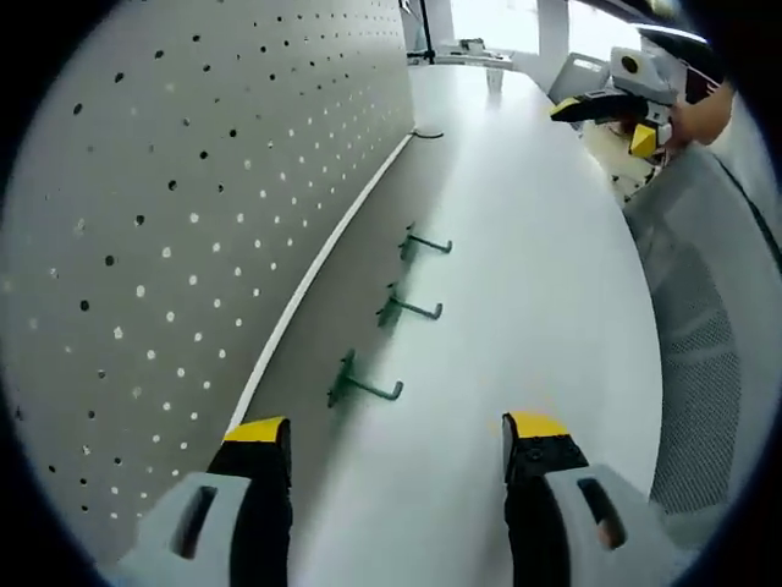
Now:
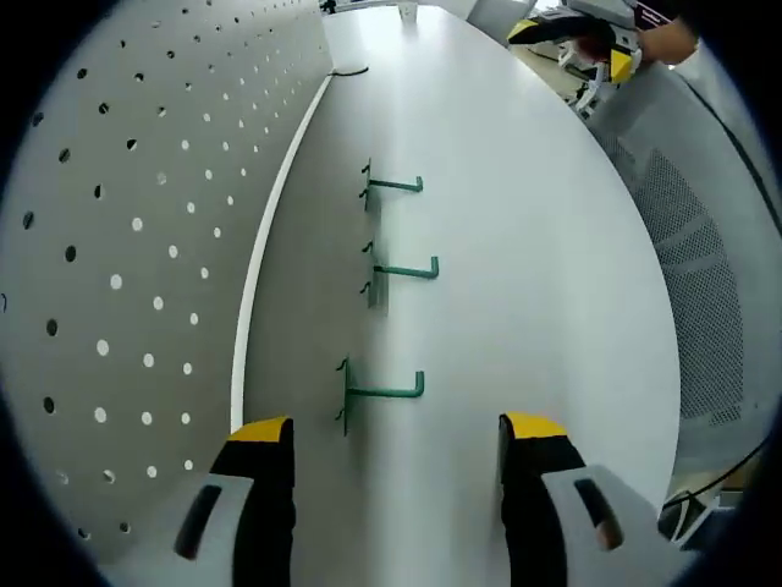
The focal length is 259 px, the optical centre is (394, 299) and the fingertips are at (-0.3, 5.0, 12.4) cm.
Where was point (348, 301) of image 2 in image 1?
[365, 316]
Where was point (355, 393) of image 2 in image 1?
[349, 382]
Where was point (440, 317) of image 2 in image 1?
[430, 348]
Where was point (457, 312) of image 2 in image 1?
[445, 348]
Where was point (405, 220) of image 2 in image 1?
[428, 273]
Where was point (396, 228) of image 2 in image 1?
[420, 276]
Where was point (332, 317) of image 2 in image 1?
[351, 325]
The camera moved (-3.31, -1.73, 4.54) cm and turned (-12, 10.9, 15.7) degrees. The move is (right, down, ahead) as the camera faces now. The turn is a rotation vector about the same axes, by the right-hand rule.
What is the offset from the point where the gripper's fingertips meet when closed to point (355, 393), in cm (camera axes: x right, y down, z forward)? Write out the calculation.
Match in image 1: (349, 382)
Lens distortion: small
Corrected for the turn = (349, 382) rotated by (12, -10.9, -15.7) degrees = (317, 344)
Shift in y = 344 - 393 = -49 px
Pixels from centre = 344 - 299 = 45 px
Depth = (focal length * move down - pixels from centre * move ahead) / shift = (259 * (-1.73) - 45 * 4.54) / (-49) = (-448.07 - 204.3) / (-49) = -652.37 / (-49) = 13.3 cm
Right of the camera ~ -2.1 cm
Down from the camera ~ 5.1 cm
Offset = (right, down, depth) - fingertips = (-2.1, 5.1, 13.3) - (-0.3, 5.0, 12.4) = (-1.8, 0.1, 0.9) cm
Would the fingertips close on that exact spot? maybe
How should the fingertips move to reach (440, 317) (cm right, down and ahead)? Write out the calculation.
Match in image 1: (430, 348)
Lens distortion: small
Corrected for the turn = (430, 348) rotated by (12, -10.9, -15.7) degrees = (385, 289)
Shift in x = 385 - 440 = -55 px
Pixels from centre = 385 - 394 = -9 px
Depth = (focal length * move right - pixels from centre * move ahead) / shift = (259 * (-3.31) - (-9) * 4.54) / (-55) = (-857.29 - (-40.86)) / (-55) = -816.43 / (-55) = 14.8 cm
Right of the camera = (x - centre x) * depth / focal length = (440 - 394) * 14.8 / 259 = 2.6 cm
Down from the camera = (y - centre y) * depth / focal length = (317 - 299) * 14.8 / 259 = 1.0 cm
Offset = (right, down, depth) - fingertips = (2.6, 1.0, 14.8) - (-0.3, 5.0, 12.4) = (2.9, -4.0, 2.4) cm
Would the fingertips close on that exact spot? no
